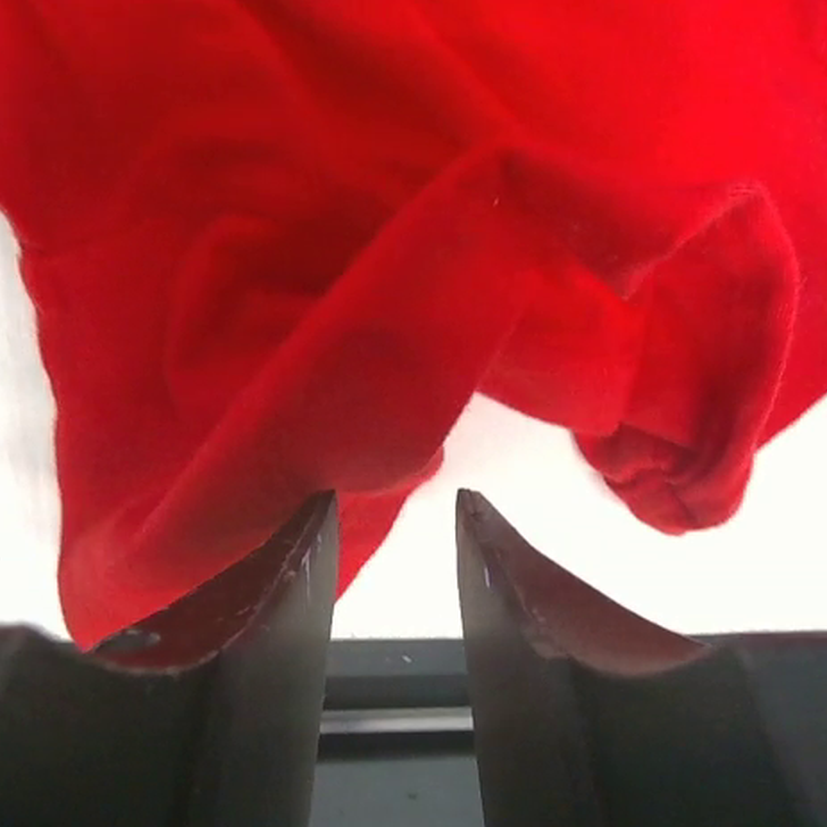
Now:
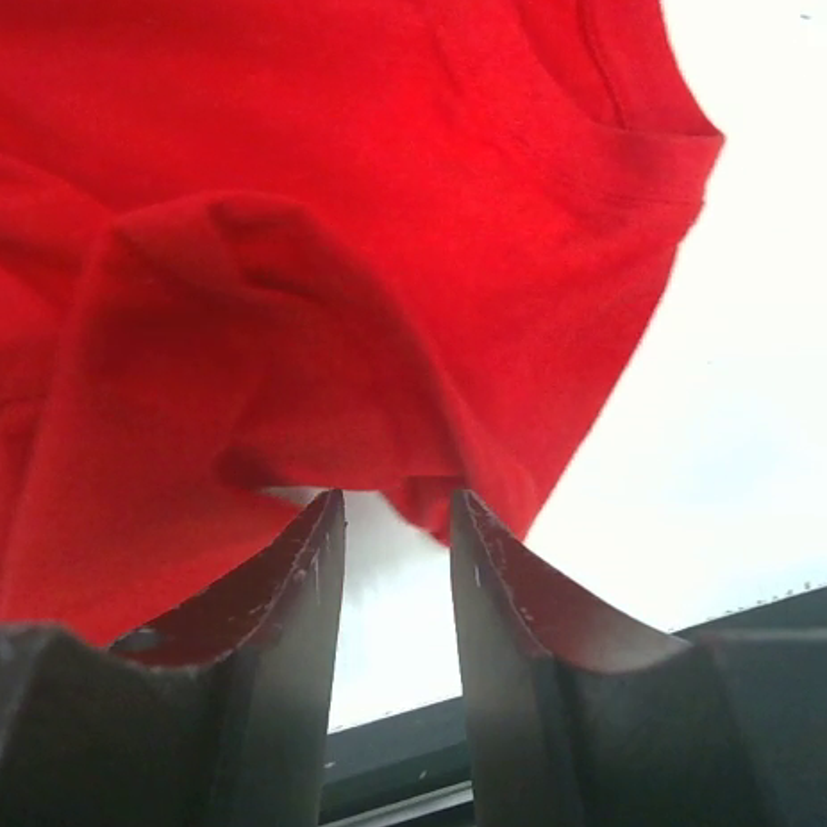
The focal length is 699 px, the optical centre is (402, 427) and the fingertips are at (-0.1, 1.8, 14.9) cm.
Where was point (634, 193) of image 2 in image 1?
out of view
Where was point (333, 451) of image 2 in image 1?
[551, 382]
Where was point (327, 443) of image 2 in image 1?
[551, 375]
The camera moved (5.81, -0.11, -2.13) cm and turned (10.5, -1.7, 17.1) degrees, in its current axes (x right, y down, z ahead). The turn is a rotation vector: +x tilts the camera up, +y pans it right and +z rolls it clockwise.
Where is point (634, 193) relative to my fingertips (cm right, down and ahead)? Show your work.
Match in image 1: out of view, so can't triangulate
Depth by eye: about 19.9 cm
Right of the camera = (x - centre x) * depth / focal length = (634 - 402) * 19.9 / 699 = 6.6 cm
Down from the camera = (y - centre y) * depth / focal length = (193 - 427) * 19.9 / 699 = -6.7 cm
Offset = (right, down, depth) - fingertips = (6.6, -6.7, 19.9) - (-0.1, 1.8, 14.9) = (6.7, -8.5, 5.0) cm
Would closing now pinch that exact spot? no
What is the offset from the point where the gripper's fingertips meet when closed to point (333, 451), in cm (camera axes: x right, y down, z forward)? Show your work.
Match in image 1: (551, 382)
Lens distortion: small
With the camera's turn undone = (551, 382) rotated by (-10.5, 1.7, -17.1) degrees = (572, 463)
Parallax in x = 572 - 333 = 239 px
Pixels from centre = 572 - 402 = 170 px
Depth = (focal length * move right - pixels from centre * move ahead) / parallax = (699 * 5.81 - 170 * (-2.13)) / 239 = (4061.19 - (-362.1)) / 239 = 4423.29 / 239 = 18.5 cm
Right of the camera = (x - centre x) * depth / focal length = (333 - 402) * 18.5 / 699 = -1.8 cm
Down from the camera = (y - centre y) * depth / focal length = (451 - 427) * 18.5 / 699 = 0.6 cm
Offset = (right, down, depth) - fingertips = (-1.8, 0.6, 18.5) - (-0.1, 1.8, 14.9) = (-1.7, -1.2, 3.6) cm
Would closing now pinch that exact spot? no
